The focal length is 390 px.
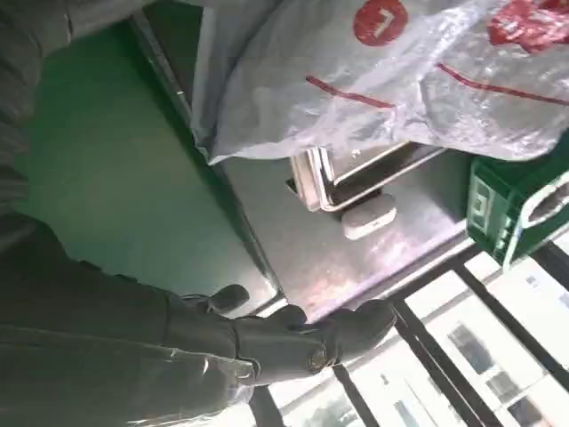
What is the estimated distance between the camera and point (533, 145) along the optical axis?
1.049 feet

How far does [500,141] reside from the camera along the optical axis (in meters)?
0.312

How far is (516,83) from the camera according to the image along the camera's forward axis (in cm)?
28.1

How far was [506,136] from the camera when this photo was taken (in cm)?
30.9

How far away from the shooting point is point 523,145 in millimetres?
317

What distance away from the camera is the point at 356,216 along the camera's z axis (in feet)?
1.763

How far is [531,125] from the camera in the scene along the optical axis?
30.7 cm

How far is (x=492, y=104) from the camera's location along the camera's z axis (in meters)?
0.290

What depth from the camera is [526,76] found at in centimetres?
27.8
